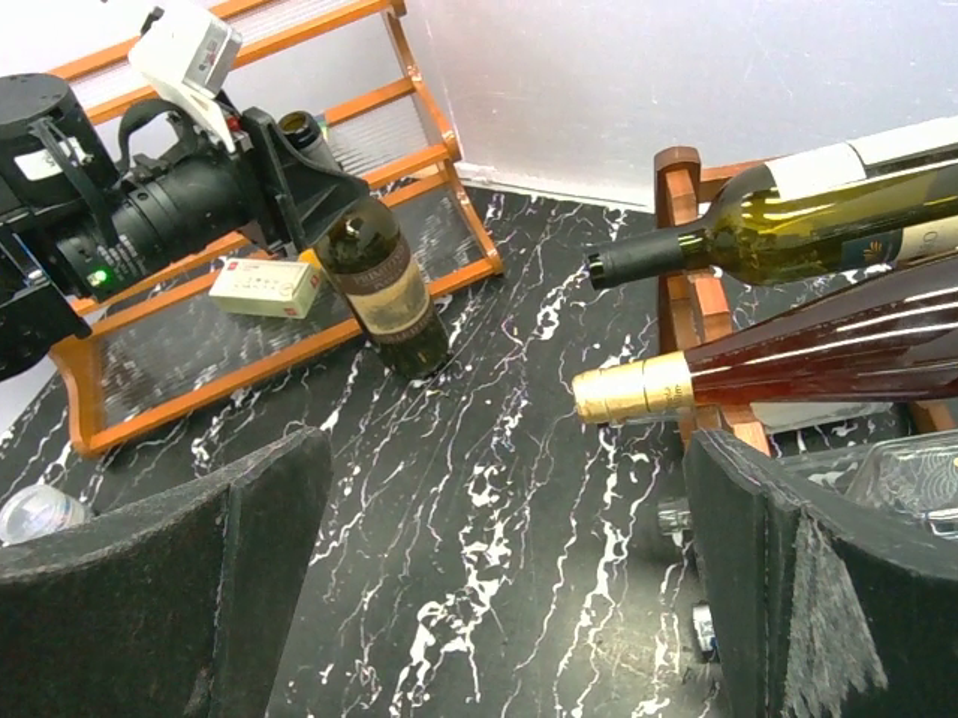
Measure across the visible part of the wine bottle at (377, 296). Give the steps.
Physical span ≈ 6.9 cm
Edge pixels: (353, 311), (420, 272)
Span in pixels = sqrt((420 - 353)^2 + (311 - 272)^2) = 78 px
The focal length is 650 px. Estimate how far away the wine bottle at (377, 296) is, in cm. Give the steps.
Distance from the camera = focal length * physical span / span in pixels = 650 * 6.9 / 78 = 57.5 cm
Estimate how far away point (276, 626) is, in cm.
11.9
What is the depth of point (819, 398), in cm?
33.2
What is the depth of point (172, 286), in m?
0.800
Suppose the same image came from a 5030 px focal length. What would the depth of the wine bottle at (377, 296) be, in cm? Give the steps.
Distance from the camera = focal length * physical span / span in pixels = 5030 * 6.9 / 78 = 445.0 cm
